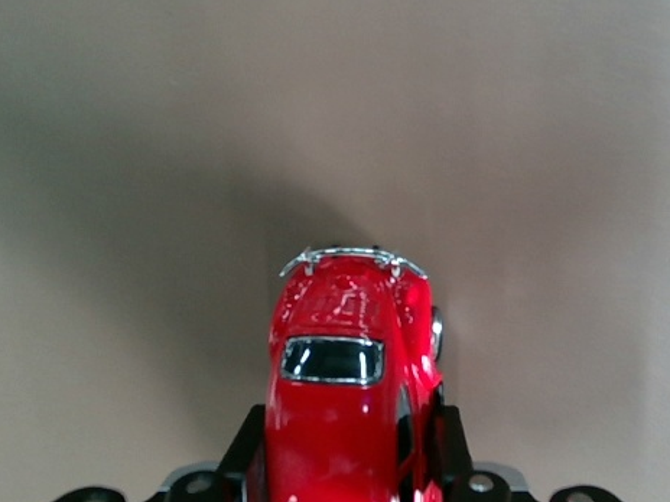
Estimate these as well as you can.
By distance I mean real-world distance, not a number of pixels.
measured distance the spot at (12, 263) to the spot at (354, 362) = 14.8 centimetres
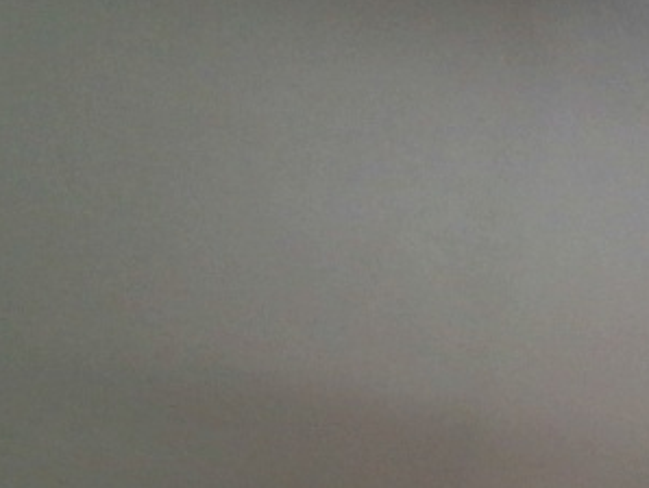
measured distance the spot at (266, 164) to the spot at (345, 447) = 20.0 centimetres
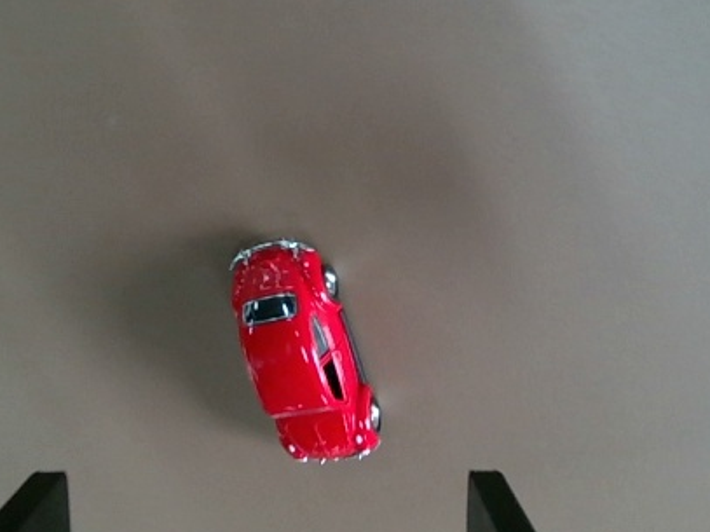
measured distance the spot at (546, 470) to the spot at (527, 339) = 6.6 centimetres
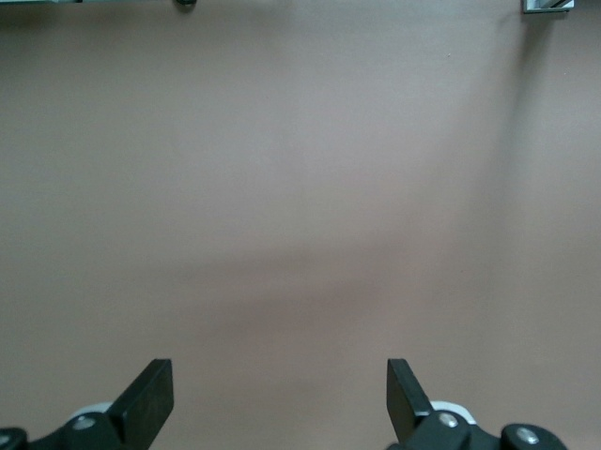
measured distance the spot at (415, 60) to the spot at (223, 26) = 30.2 centimetres
